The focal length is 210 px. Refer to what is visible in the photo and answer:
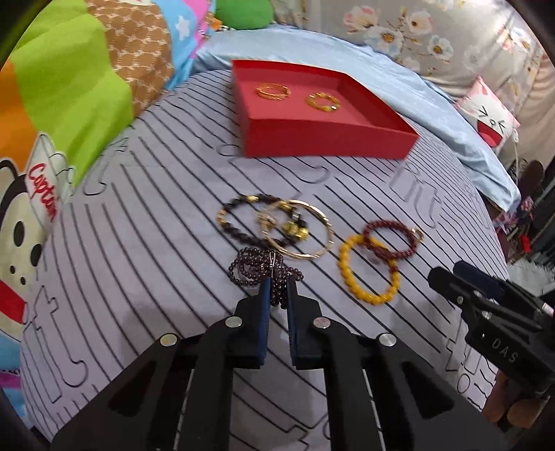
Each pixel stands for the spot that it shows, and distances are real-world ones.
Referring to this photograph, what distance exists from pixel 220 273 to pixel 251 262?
27 mm

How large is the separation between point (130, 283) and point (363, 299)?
182 millimetres

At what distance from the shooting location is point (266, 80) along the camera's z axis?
13.35 inches

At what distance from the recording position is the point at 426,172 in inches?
10.94

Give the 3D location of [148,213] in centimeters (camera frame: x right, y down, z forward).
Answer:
(-11.2, -1.1, 16.2)

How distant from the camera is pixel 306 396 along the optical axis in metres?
0.109

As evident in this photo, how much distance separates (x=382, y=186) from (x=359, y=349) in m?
0.211

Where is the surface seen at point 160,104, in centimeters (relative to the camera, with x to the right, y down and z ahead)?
(-18.3, -19.0, 25.9)

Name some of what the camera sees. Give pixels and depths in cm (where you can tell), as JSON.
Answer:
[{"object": "light blue sheet", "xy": [451, 121]}, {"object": "yellow bead bracelet", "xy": [343, 263]}, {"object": "red tray", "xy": [330, 138], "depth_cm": 21.4}, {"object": "bunched purple bead bracelet", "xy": [250, 265]}, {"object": "colourful cartoon quilt", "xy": [69, 86]}, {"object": "black bead bracelet", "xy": [239, 203]}]

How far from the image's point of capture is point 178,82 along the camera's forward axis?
0.331 m

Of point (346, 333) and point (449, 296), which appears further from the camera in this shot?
point (449, 296)

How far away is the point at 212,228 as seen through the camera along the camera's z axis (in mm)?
167

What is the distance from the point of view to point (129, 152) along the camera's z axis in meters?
0.194

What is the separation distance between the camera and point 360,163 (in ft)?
0.805

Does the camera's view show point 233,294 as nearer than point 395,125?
Yes

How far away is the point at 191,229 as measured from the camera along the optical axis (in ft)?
0.534

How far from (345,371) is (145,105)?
0.387m

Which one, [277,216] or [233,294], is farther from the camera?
[277,216]
